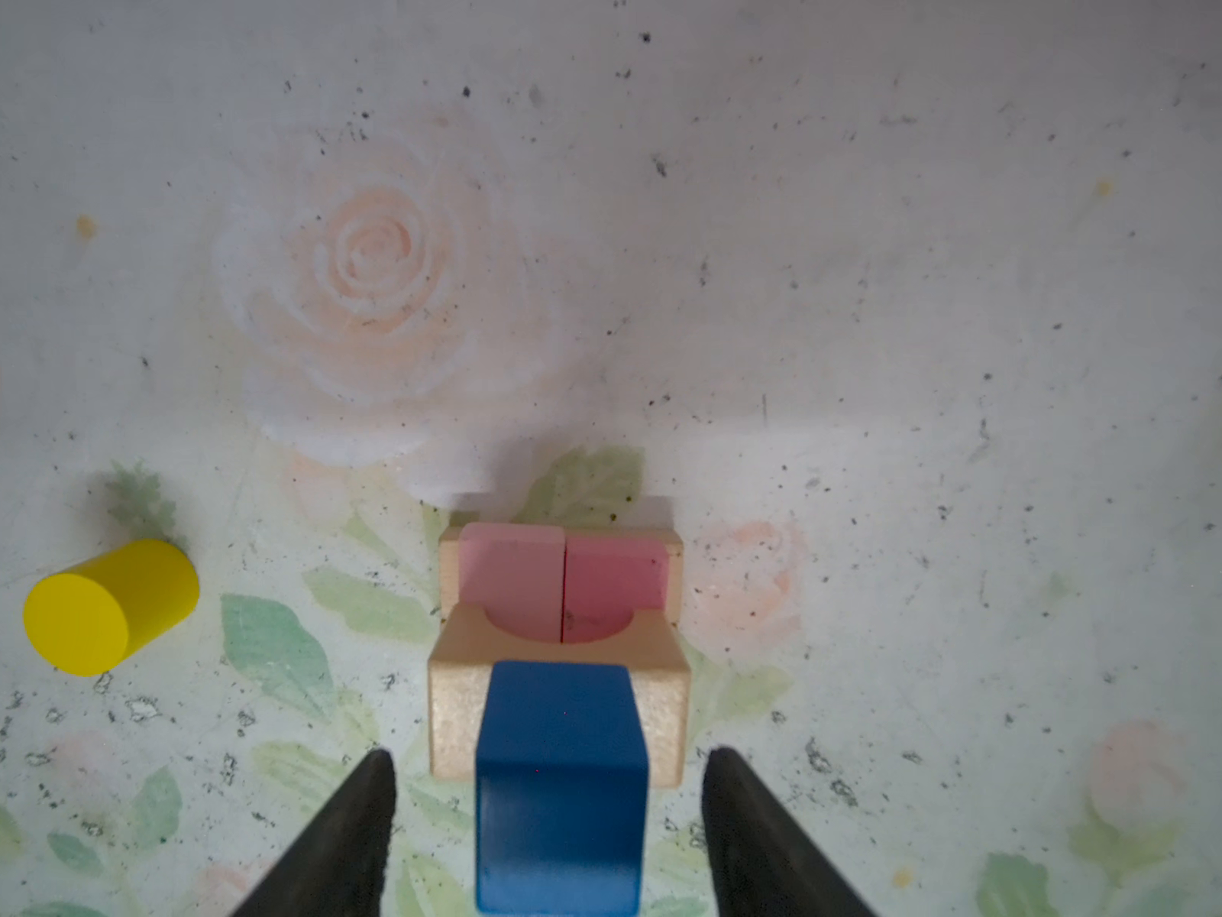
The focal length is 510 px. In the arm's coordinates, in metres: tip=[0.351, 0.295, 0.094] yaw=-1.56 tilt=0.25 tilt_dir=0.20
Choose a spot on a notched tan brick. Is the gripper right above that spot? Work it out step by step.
Notched tan brick: at (459, 716)
Where the gripper would land: (544, 780)
Offset right in the picture ~ -0.020 m
Offset up in the picture ~ -0.004 m
Picture right, in the arm's axes = (cos(yaw), sin(yaw)) = (cos(-1.56), sin(-1.56)) = (0.011, -1.000)
Picture up, in the arm's axes = (-sin(yaw), cos(yaw)) = (1.000, 0.011)
Move = offset right * picture right + offset up * picture up = -0.020 * (0.011, -1.000) + (-0.004) * (1.000, 0.011) = (-0.004, 0.020) m
Target = tip + move = (0.351, 0.295) + (-0.004, 0.020) = (0.347, 0.315) m
Length of the move = sqrt((-0.004)**2 + 0.020**2) = 0.02040 m
Lined up (within 0.02 m)? 0.02040 >= 0.02, so no
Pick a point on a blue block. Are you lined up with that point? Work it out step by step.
Blue block: at (562, 785)
Where the gripper would land: (544, 780)
Offset right in the picture ~ 0.003 m
Offset up in the picture ~ 0.006 m
Picture right, in the arm's axes = (cos(yaw), sin(yaw)) = (cos(-1.56), sin(-1.56)) = (0.011, -1.000)
Picture up, in the arm's axes = (-sin(yaw), cos(yaw)) = (1.000, 0.011)
Move = offset right * picture right + offset up * picture up = 0.003 * (0.011, -1.000) + 0.006 * (1.000, 0.011) = (0.006, -0.003) m
Target = tip + move = (0.351, 0.295) + (0.006, -0.003) = (0.357, 0.292) m
Length of the move = sqrt(0.006**2 + (-0.003)**2) = 0.007 m
Lined up (within 0.02 m)? 0.007 < 0.02, so yes
